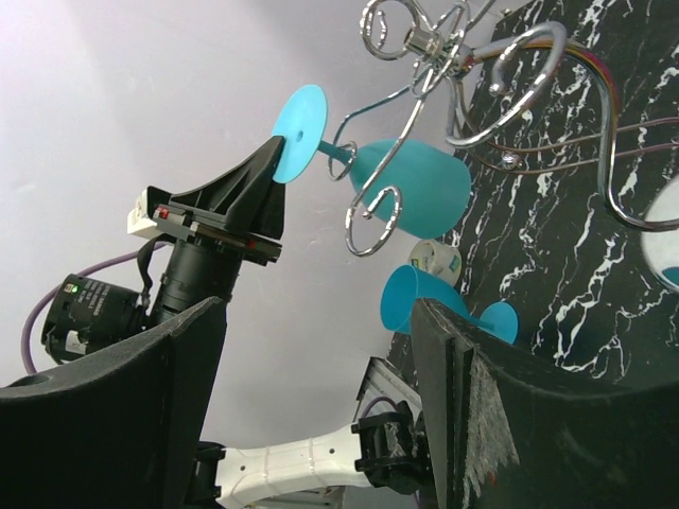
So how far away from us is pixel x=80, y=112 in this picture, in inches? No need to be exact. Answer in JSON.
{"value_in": 25}
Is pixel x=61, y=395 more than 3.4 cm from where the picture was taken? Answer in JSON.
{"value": true}
